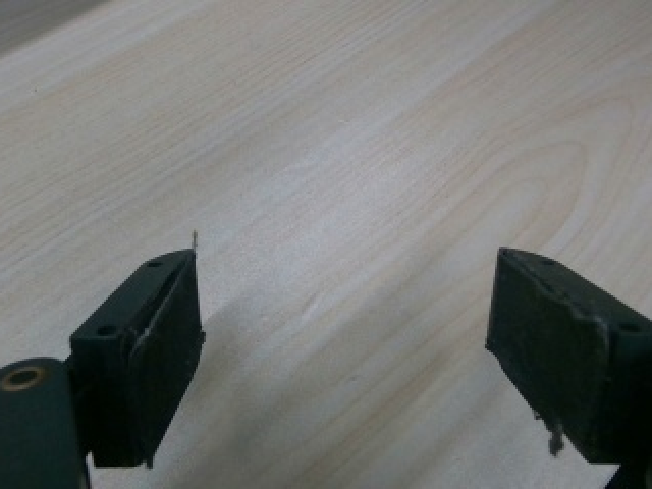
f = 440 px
Tell me the distance from the camera to the surface at [276, 33]. Reply in plain English. Answer: Relative to the camera, the surface at [276, 33] sits at a depth of 15.7 cm.
Please report the distance between the lens and the surface at [219, 371]. Reply in plain English. Answer: The scene depth at the surface at [219, 371] is 11.0 cm.
What depth would a depth sensor at the camera report for the surface at [345, 225]? Reply in plain English. Answer: The distance between the lens and the surface at [345, 225] is 13.0 cm.
Less than 7 cm between the lens and the surface at [27, 109]? Answer: Nope
